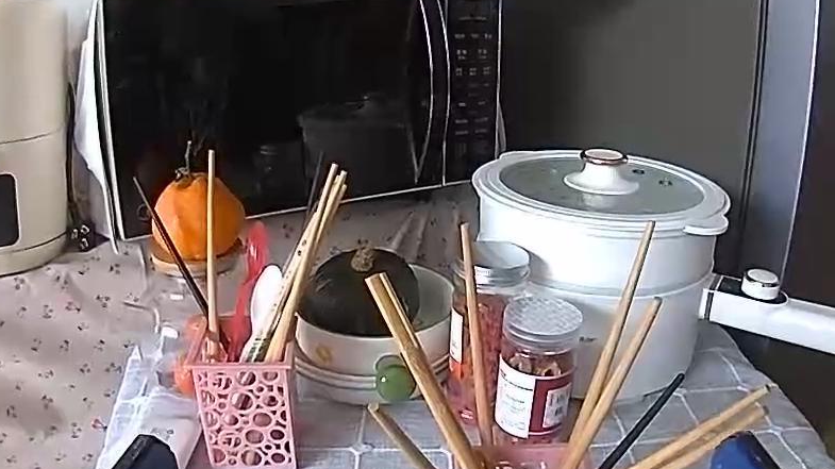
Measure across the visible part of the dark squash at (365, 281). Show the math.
Physical size ≈ 8.0 cm
Edge pixels: (353, 335), (373, 246)
Size in pixels = √((373 − 353)² + (335 − 246)²) = 91 px
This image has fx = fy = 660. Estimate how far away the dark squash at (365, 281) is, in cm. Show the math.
Distance from the camera = focal length × physical size / size in pixels = 660 × 8.0 / 91 = 58.0 cm
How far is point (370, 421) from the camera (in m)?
0.537
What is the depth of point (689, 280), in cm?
52.1
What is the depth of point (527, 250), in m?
0.521
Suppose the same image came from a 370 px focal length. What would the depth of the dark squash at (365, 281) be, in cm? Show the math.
Distance from the camera = focal length × physical size / size in pixels = 370 × 8.0 / 91 = 32.5 cm
